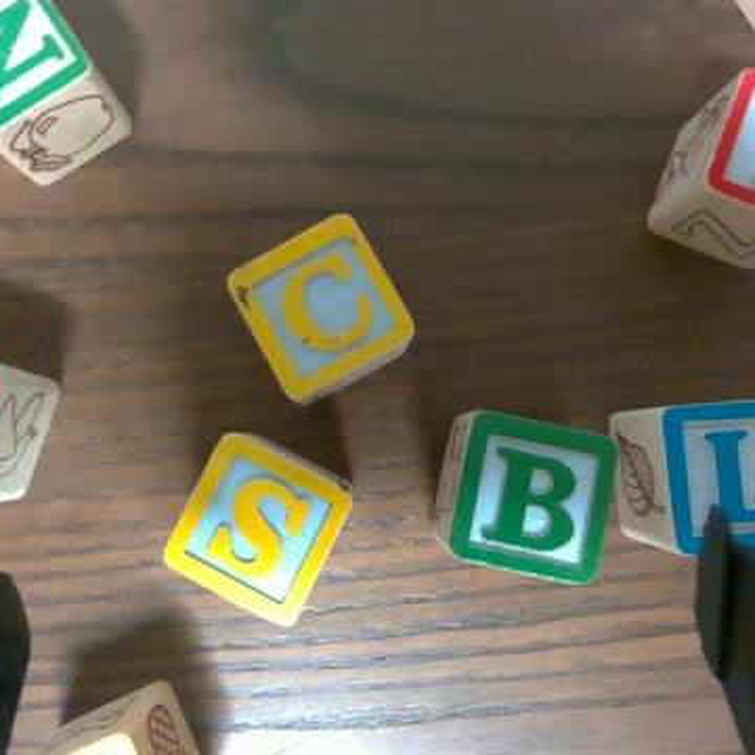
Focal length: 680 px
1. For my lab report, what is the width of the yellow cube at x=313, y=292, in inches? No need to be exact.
1
